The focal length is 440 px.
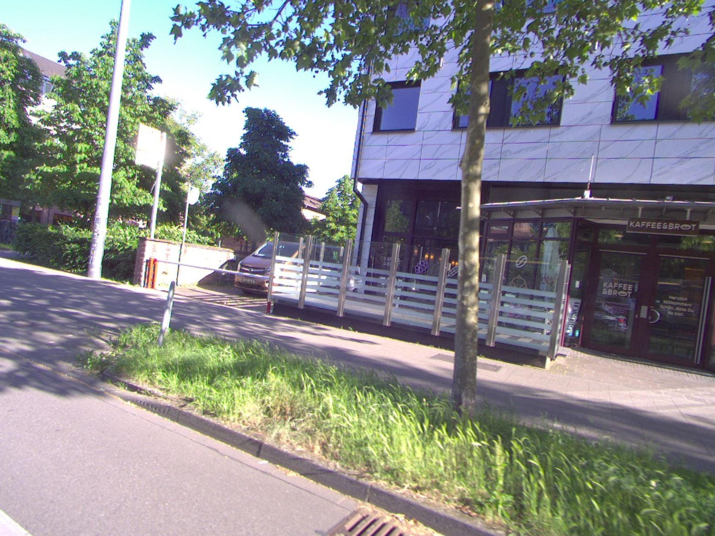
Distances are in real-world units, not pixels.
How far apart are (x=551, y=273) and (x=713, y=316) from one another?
3.43 metres

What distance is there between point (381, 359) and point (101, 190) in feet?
41.3

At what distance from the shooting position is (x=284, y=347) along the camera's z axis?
302 inches

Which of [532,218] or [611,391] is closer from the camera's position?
[611,391]

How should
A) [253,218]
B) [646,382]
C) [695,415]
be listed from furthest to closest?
[253,218] → [646,382] → [695,415]

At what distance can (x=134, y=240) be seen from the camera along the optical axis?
15.8m

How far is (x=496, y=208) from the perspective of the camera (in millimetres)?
12067

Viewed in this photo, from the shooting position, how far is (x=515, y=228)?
12.3 m

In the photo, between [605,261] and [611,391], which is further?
[605,261]

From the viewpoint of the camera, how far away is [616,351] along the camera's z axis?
10.9 metres

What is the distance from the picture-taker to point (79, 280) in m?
14.3

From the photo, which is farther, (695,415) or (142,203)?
(142,203)

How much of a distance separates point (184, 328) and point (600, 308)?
11.5 meters

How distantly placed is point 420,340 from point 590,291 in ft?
15.7

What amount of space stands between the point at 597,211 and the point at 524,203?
164cm

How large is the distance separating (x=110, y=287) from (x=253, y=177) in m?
18.5

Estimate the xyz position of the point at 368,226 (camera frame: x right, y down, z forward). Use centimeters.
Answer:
(38, -138, 1545)

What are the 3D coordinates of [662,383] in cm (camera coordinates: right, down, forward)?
(583, 214, 850)

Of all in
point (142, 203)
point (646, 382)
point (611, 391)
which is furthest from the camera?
point (142, 203)

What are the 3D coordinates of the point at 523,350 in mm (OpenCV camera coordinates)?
(3286, 1591, 8791)

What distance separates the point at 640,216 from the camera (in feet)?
32.6

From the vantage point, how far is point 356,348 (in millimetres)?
8412

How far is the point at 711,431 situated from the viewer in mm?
5746
